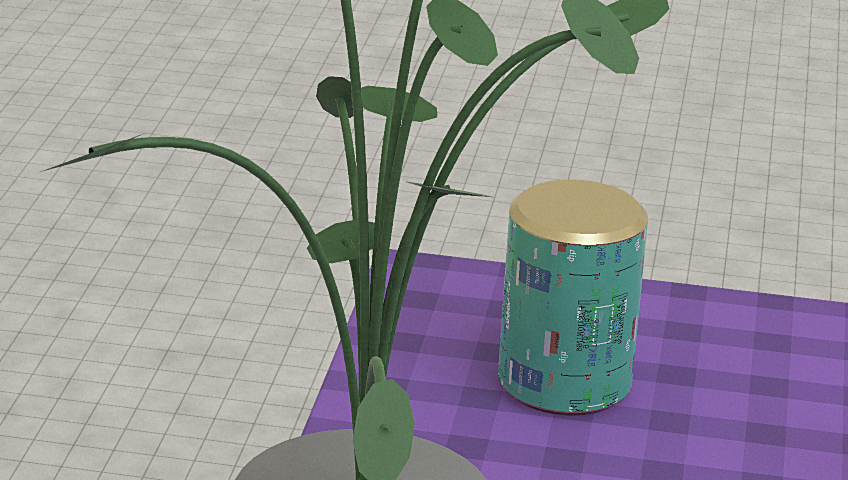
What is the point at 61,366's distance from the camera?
9.898 feet

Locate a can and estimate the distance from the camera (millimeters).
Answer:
(571, 296), 1246 millimeters

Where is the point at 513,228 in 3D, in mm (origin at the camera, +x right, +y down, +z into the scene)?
(47, -6, 1255)

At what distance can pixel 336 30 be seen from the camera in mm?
4077

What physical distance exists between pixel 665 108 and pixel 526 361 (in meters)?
2.605

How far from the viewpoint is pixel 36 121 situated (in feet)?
12.086

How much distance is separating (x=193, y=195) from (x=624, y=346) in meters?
2.250

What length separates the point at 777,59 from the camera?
4.051 m

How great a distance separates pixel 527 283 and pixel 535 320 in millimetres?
21

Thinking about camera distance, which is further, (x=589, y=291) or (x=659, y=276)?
(x=659, y=276)

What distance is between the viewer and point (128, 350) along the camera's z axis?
306.1 cm

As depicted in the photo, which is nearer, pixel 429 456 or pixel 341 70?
pixel 429 456

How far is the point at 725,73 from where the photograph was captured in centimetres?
398.5

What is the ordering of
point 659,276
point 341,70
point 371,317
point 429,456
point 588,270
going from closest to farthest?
point 371,317
point 429,456
point 588,270
point 659,276
point 341,70

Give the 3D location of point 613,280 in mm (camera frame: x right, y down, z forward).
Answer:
(100, 21, 1246)

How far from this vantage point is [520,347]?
127.3 centimetres

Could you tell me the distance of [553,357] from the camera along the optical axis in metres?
1.264

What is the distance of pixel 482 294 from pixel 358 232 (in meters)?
0.423
